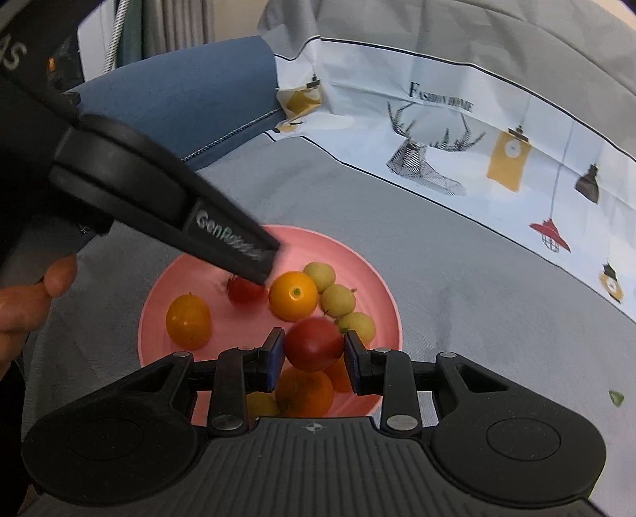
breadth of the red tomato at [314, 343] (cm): 2.7
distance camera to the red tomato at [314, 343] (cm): 13.0
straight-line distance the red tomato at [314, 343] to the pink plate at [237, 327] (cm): 11.7
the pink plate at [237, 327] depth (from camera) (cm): 22.8
